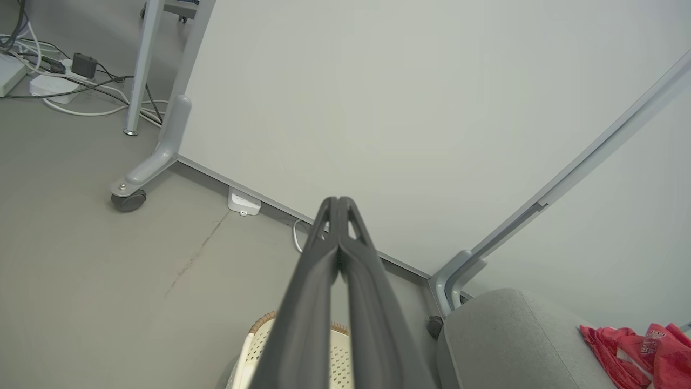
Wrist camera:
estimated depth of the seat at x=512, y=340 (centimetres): 53.3
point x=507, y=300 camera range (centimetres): 60.7
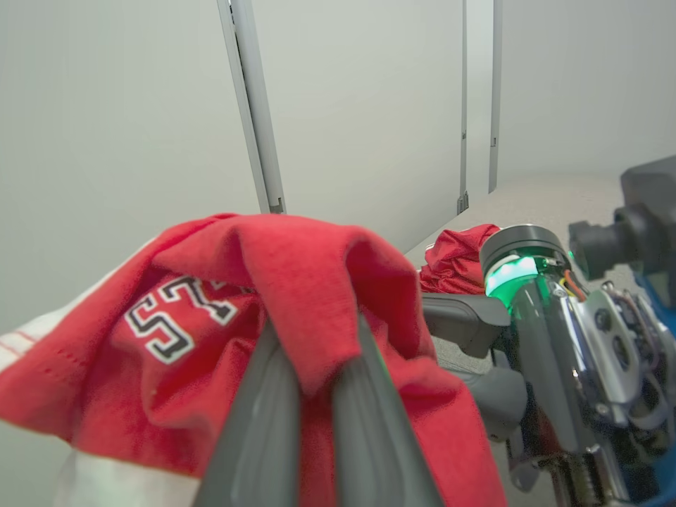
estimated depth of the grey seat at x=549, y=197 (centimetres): 97.5
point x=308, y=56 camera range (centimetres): 71.4
